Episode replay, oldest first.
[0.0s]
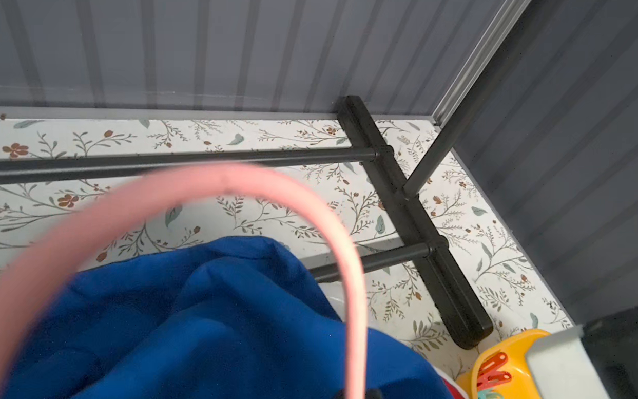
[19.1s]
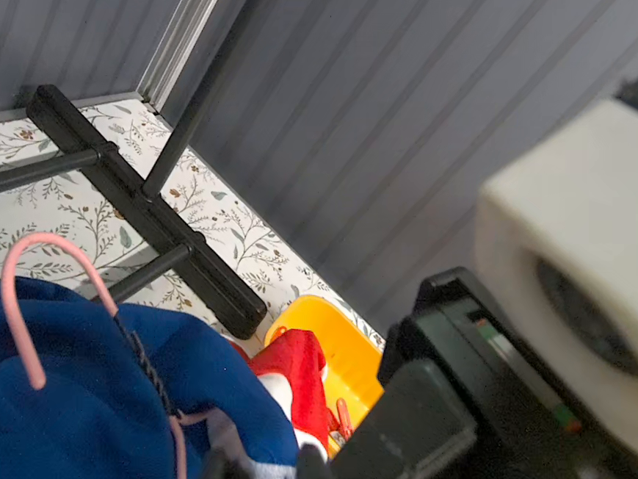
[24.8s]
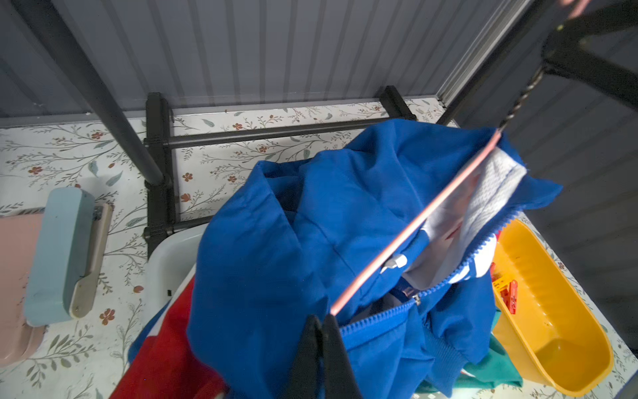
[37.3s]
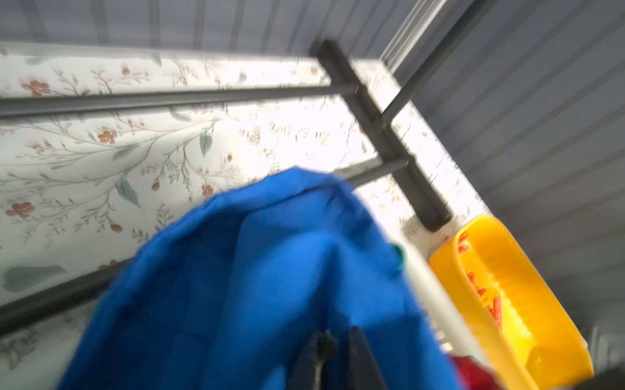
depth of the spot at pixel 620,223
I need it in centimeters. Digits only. 42.7
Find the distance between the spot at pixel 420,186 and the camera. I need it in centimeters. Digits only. 41.9
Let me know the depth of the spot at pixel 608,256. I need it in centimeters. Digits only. 45.1
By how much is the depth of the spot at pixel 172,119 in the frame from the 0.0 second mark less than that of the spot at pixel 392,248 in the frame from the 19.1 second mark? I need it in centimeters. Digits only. 31.6
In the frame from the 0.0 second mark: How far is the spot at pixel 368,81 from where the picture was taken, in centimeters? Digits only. 59.2
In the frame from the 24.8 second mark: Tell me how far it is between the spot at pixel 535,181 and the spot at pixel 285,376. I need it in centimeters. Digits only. 19.8
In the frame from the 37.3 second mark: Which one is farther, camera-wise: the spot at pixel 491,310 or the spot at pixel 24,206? spot at pixel 491,310
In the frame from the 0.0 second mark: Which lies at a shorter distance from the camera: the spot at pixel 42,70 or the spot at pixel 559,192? spot at pixel 42,70
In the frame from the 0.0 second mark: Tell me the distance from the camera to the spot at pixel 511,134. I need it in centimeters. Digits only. 59.6
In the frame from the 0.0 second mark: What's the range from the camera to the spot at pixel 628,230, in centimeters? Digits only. 45.0
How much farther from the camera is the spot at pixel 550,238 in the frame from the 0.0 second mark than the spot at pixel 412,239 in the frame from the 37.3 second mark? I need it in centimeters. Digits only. 14.6
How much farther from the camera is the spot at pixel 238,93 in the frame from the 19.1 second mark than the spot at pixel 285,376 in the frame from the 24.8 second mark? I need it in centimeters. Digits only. 68.7
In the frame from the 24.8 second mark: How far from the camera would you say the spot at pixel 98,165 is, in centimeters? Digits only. 37.2
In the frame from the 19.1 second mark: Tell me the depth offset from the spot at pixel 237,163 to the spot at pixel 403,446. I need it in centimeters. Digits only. -70.7
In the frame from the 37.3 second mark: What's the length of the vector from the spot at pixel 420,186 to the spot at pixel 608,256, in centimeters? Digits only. 40.1
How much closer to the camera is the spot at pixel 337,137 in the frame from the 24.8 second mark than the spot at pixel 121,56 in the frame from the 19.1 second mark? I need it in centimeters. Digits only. 18.2
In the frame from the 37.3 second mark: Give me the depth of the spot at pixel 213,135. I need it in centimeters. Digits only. 33.8
